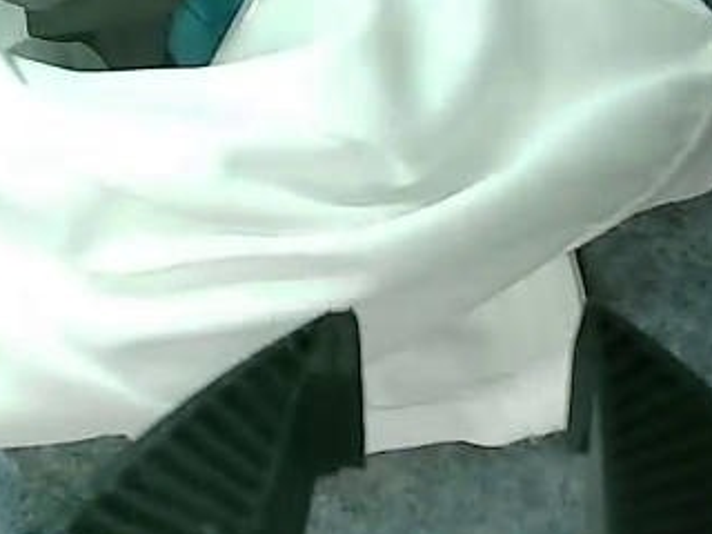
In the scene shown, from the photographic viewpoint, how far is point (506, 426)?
0.251m

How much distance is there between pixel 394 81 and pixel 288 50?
0.021m

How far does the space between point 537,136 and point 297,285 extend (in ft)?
0.184

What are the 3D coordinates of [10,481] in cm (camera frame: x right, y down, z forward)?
(-9.5, 5.8, 29.1)

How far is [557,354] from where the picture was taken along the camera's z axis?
0.808 feet

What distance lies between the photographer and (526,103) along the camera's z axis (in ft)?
0.647

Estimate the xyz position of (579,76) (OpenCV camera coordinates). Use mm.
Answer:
(46, -39, 200)

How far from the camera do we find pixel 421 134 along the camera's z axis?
18.6 cm

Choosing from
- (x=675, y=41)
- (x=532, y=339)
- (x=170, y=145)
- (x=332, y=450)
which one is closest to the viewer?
(x=332, y=450)

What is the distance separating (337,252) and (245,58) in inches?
1.88

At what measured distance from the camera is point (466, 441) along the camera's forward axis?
25.5 centimetres

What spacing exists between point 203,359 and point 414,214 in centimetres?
5.0

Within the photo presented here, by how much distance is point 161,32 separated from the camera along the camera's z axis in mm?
223

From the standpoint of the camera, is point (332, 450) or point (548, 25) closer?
point (332, 450)

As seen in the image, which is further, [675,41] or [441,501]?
[441,501]

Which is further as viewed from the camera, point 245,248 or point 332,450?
point 245,248

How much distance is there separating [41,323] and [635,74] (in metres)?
0.127

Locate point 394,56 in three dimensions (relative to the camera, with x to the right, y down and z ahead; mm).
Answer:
(7, -39, 186)

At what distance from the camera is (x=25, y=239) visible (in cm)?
19.0

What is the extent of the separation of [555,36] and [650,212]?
0.066 meters

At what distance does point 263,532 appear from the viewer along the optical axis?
0.324 ft

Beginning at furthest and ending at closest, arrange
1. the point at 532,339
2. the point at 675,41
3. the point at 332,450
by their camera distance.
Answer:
the point at 532,339
the point at 675,41
the point at 332,450

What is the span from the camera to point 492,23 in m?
0.194
